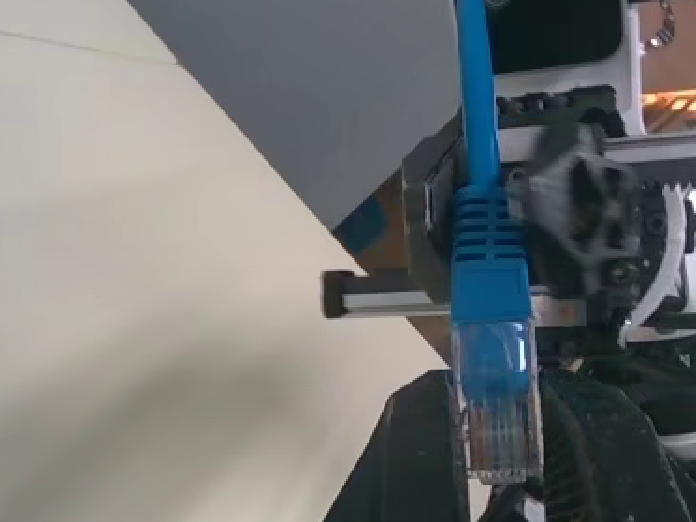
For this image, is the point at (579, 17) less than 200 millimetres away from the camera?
Yes.
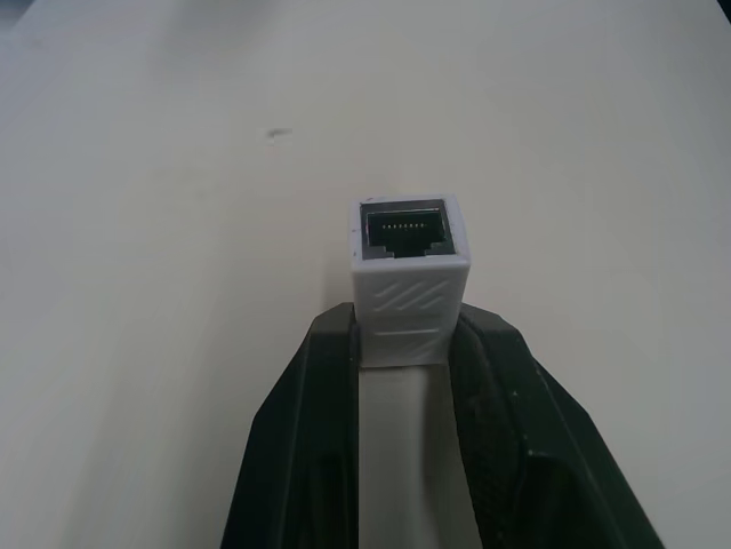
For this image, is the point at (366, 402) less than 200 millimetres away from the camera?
Yes.
